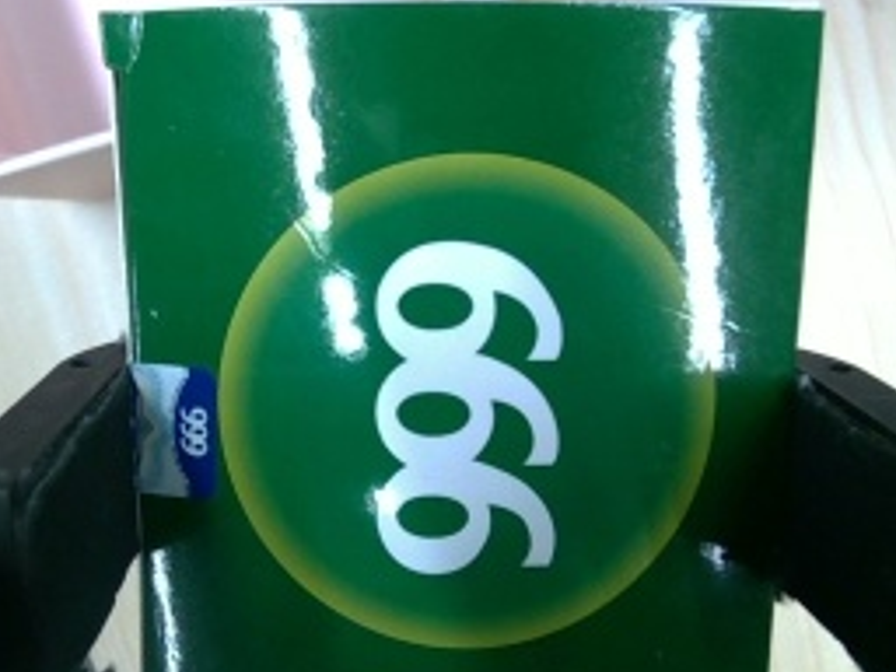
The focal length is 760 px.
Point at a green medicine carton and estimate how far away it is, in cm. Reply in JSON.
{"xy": [463, 197], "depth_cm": 8.0}
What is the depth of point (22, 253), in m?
0.283
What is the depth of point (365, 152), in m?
0.080
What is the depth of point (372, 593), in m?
0.087
